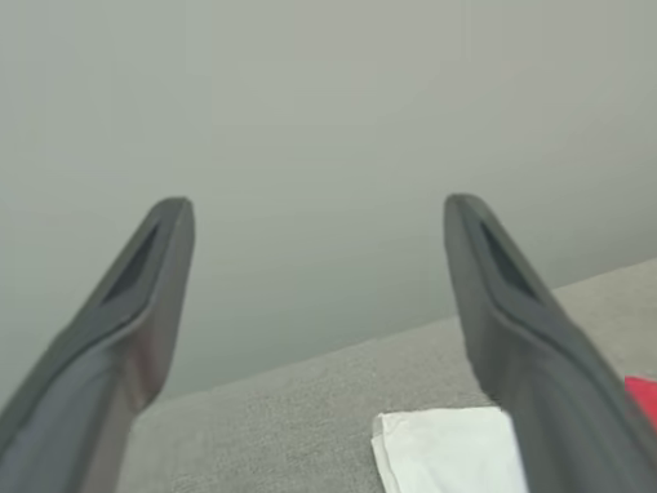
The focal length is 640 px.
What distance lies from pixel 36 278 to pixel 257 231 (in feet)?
0.66

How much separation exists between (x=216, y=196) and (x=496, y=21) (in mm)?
293

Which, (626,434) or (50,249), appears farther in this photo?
(50,249)

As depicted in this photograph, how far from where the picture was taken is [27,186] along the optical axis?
20.13 inches

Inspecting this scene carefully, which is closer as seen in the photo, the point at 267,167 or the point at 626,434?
the point at 626,434

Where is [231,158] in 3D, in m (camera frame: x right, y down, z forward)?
(-0.084, -0.078, 0.543)

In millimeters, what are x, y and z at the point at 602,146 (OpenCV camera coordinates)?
(274, -101, 638)

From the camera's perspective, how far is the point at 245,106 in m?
0.53

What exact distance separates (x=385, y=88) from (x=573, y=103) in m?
0.19

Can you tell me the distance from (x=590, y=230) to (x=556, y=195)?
65 mm

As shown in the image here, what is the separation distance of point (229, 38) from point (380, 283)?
285mm

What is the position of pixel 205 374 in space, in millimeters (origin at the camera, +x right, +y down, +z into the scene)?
(-121, 126, 635)

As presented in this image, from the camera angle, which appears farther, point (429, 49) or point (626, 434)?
point (429, 49)

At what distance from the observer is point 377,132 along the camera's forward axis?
0.57m

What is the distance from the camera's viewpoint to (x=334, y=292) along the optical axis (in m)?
0.63

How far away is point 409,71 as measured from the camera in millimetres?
548

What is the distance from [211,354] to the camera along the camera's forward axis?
0.63 metres

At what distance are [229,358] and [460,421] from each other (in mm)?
344

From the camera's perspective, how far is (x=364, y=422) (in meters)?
0.36

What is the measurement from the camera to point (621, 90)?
0.61 m

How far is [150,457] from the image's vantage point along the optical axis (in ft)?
1.16
